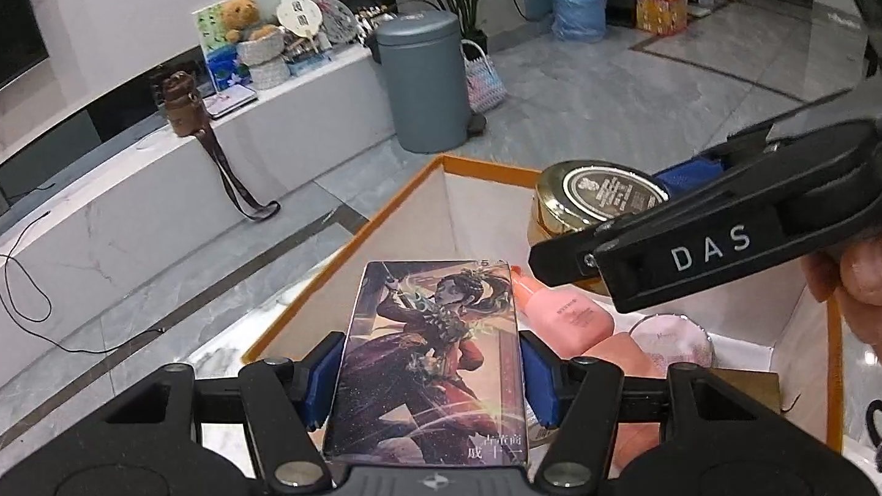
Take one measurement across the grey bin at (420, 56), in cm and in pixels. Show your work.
Real size ≈ 23.3 cm
Opposite edges: (386, 87), (465, 77)
Size in the image = √((465 − 386)² + (87 − 77)²) = 80 px
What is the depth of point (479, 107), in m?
1.49
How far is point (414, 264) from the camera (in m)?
0.16
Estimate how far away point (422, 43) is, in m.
1.16
